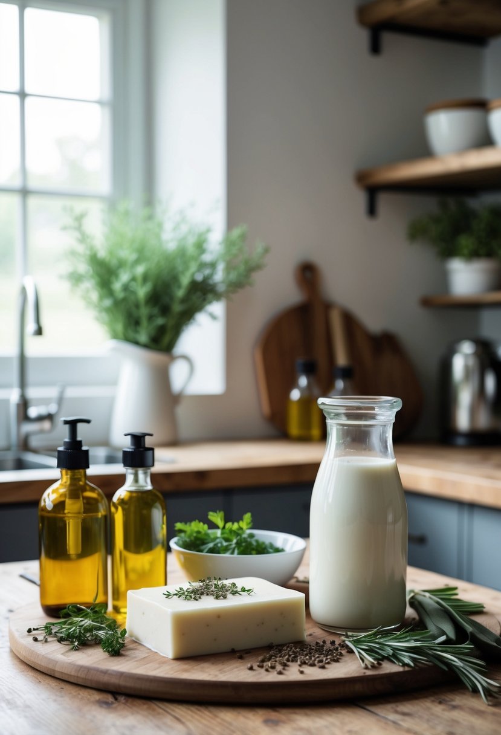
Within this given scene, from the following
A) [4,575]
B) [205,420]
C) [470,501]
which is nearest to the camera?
[4,575]

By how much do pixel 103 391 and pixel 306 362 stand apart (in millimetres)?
594

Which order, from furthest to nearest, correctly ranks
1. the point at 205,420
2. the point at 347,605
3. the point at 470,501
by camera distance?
the point at 205,420 → the point at 470,501 → the point at 347,605

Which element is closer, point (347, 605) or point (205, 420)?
point (347, 605)

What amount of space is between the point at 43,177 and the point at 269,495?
123 centimetres

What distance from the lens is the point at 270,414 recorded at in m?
2.78

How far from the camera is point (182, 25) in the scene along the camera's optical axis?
9.22 ft

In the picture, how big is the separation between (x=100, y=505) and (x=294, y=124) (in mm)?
2028

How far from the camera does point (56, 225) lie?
110 inches

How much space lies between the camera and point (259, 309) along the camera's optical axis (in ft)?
9.17

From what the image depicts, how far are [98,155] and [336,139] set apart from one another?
2.45 feet

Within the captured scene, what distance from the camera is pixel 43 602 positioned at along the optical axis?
3.40ft

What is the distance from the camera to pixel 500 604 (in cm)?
115

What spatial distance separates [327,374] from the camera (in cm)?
288

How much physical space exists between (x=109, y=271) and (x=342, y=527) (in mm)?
1624

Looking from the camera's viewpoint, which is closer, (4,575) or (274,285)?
(4,575)

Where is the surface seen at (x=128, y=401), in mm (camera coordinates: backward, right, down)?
(-2520, -331, 93)

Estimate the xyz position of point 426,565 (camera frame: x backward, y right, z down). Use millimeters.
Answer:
(-2225, 421, 474)

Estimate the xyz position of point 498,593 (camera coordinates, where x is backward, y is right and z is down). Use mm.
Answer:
(-1216, 324, 296)

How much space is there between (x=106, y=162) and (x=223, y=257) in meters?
0.64

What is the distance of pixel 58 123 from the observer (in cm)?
280

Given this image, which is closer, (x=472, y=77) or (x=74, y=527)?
(x=74, y=527)

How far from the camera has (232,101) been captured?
2721 mm
